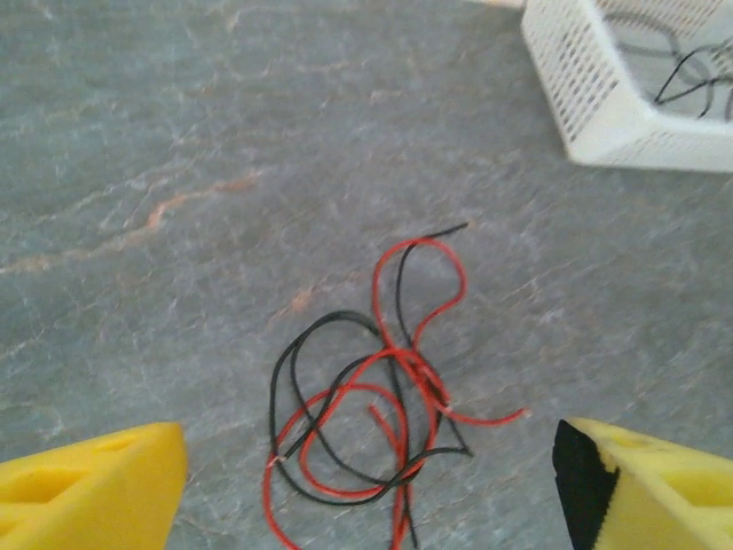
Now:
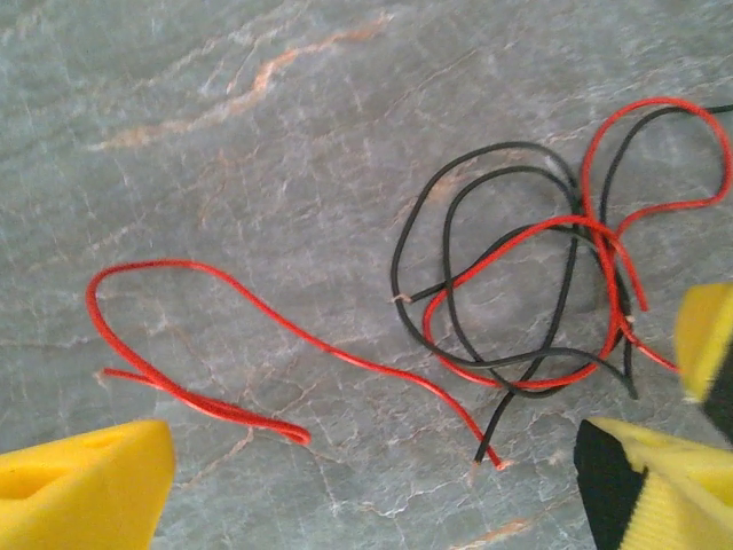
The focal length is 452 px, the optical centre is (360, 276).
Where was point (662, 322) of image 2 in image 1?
[462, 391]
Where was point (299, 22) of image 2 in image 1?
[186, 174]
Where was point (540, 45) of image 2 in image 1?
[367, 197]
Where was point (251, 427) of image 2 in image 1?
hidden
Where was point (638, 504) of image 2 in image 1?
on the gripper
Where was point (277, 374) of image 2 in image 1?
hidden
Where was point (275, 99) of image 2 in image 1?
[166, 233]
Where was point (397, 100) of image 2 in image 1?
[265, 234]
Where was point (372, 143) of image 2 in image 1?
[246, 267]
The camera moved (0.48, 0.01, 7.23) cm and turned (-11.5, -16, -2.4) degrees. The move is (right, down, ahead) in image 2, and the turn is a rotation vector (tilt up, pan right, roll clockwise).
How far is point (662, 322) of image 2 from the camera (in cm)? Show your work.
Same point in image 1: (462, 391)
Lens distortion: small
Without the rotation = (462, 391) rotated by (11.5, 16, 2.4) degrees = (598, 312)
Parallax in x = 598 − 662 = -64 px
Pixels from centre = 598 − 360 = 238 px
Depth = (focal length × move right − pixels from centre × move ahead) / parallax = (452 × 0.48 − 238 × 7.23) / (-64) = (216.96 − 1720.74) / (-64) = -1503.78 / (-64) = 23.5 cm
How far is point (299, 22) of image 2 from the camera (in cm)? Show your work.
Same point in image 1: (186, 174)
Lens distortion: small
Without the rotation = (186, 174) rotated by (11.5, 16, 2.4) degrees = (320, 78)
Parallax in y = 78 − 22 = 56 px
Pixels from centre = 78 − 276 = -198 px
Depth = (focal length × move down − pixels from centre × move ahead) / parallax = (452 × 0.01 − (-198) × 7.23) / 56 = (4.52 − (-1431.54)) / 56 = 1436.06 / 56 = 25.6 cm
